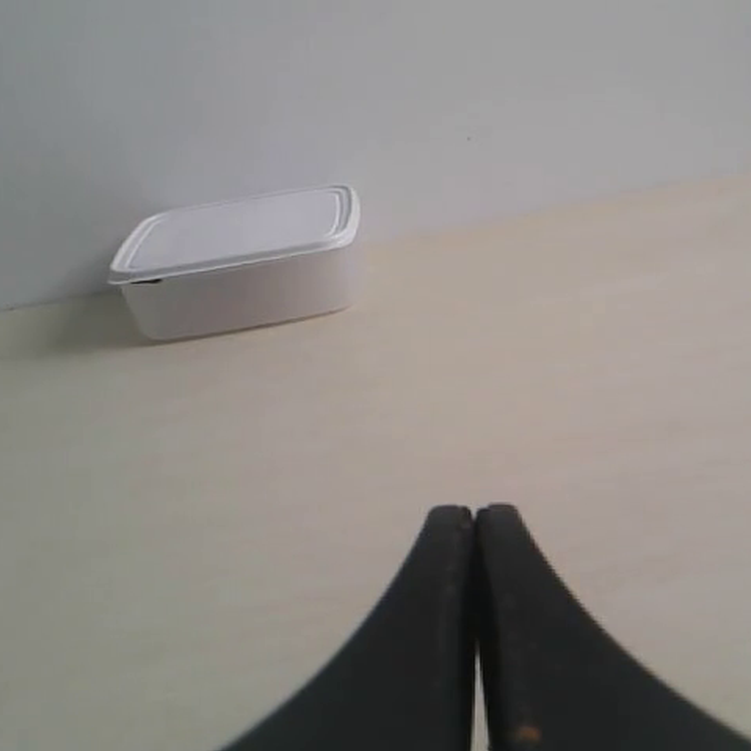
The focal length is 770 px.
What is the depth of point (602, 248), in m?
0.651
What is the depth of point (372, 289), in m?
0.645
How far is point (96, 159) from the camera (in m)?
0.650
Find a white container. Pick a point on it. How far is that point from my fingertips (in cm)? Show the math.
Where the fingertips would meet: at (475, 562), depth ≈ 12.0 cm
White container: at (264, 259), depth ≈ 58.6 cm
Forward = object depth − fingertip depth = 58.6 − 12.0 = 46.6 cm
Right of the fingertips ≈ -15.4 cm
Down from the fingertips ≈ -9.9 cm
Distance = √(forward² + right² + down²) = √(46.6² + (-15.4)² + (-9.9)²) = 50.1 cm
